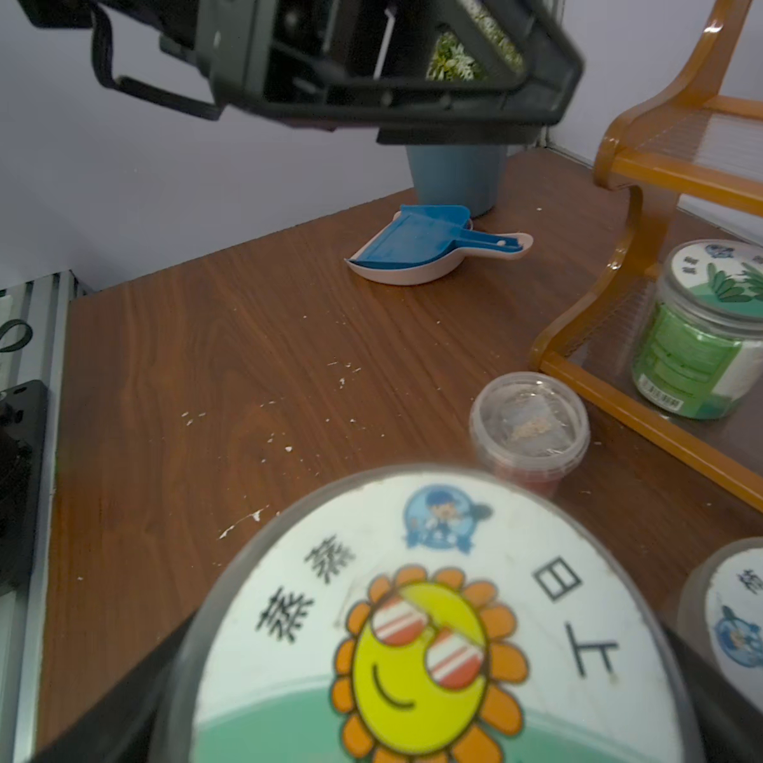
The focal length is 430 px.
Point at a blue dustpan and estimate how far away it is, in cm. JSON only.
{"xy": [428, 240], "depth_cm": 49.5}
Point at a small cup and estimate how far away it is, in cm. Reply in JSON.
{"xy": [529, 427], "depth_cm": 27.3}
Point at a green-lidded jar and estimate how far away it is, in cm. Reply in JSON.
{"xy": [737, 297], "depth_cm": 27.0}
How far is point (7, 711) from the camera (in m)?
0.242
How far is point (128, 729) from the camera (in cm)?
6.9
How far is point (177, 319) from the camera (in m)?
0.485
